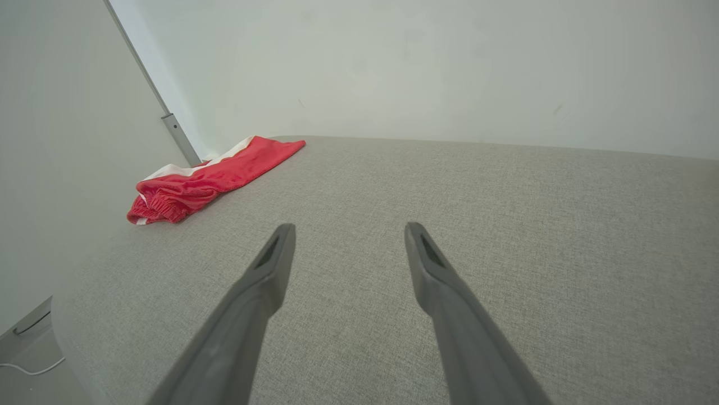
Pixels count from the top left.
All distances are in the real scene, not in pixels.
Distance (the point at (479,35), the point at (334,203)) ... 37.7 cm
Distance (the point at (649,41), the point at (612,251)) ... 35.4 cm
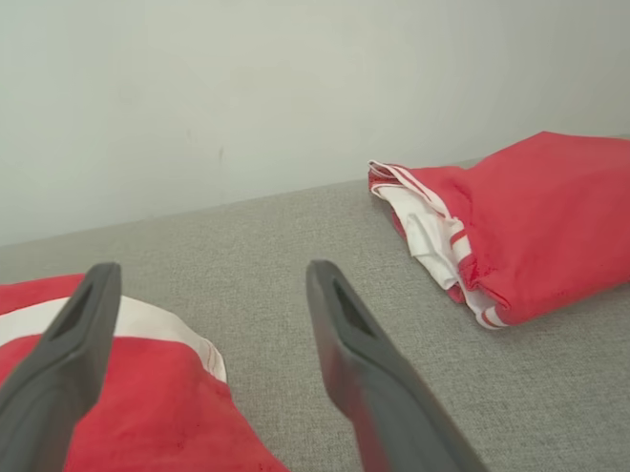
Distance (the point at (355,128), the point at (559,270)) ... 35.3 cm
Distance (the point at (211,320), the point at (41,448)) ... 22.1 cm
